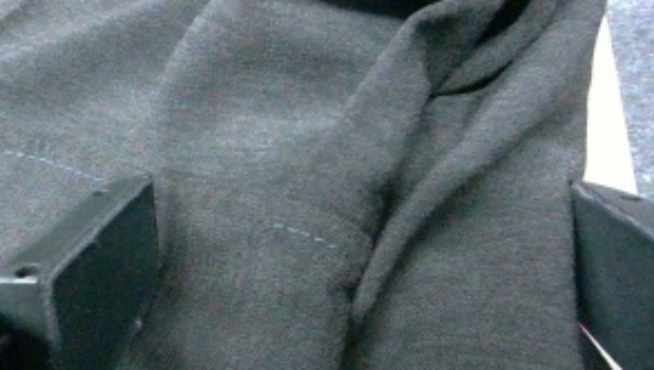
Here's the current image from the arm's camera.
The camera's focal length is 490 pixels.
depth at the spot at 530,63: 109 mm.
camera depth of the spot at 630,297: 77 mm.
the spot at 347,83 camera range: 113 mm.
more remote of the spot at 289,36 and the spot at 164,333: The spot at 289,36.
distance from the spot at 630,297 to the spot at 164,333: 76 mm.
the spot at 565,157 observed depth: 99 mm.
